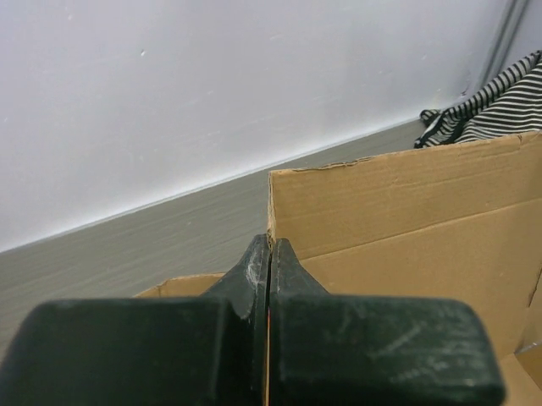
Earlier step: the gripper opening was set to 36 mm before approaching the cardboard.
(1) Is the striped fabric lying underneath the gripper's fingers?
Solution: No, the striped fabric is off to the right, behind the cardboard.
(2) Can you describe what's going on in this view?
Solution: Two dark gripper fingers are in the foreground, right by the edge of a brown cardboard piece. Behind it are a grey surface and a plain pale wall, with some black-and-white striped fabric at the right.
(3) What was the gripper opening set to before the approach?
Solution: The gripper opening was set to 36 mm.
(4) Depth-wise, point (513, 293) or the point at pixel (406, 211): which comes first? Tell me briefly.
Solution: The point at pixel (406, 211).
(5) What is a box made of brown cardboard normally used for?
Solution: Packing, storing or shipping things.
